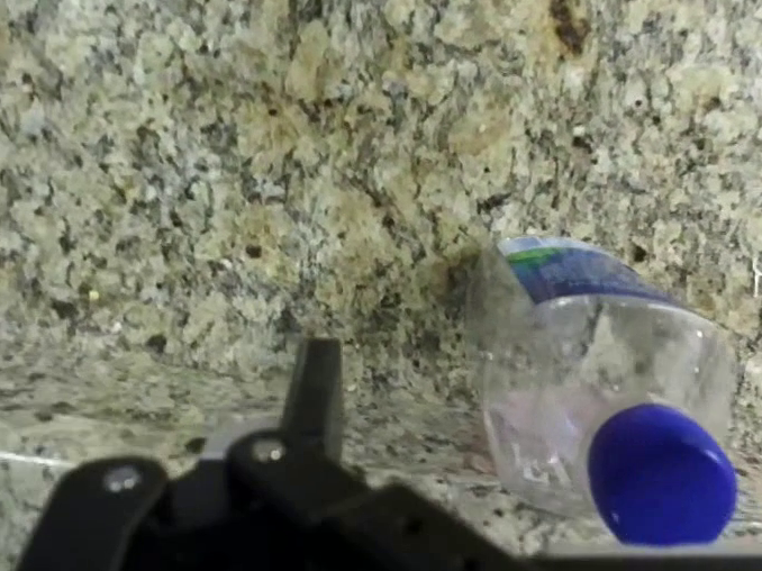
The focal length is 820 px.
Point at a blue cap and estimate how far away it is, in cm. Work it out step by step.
Pixel: (659, 468)
Edges: (588, 474), (735, 474)
Size in pixels = 735 - 588 = 147 px
Actual size ≈ 3.1 cm
Depth = focal length · actual size / size in pixels = 820 · 3.1 / 147 = 17.3 cm
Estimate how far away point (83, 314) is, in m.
0.346
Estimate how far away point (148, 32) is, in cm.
32.3
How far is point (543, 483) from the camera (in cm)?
23.0
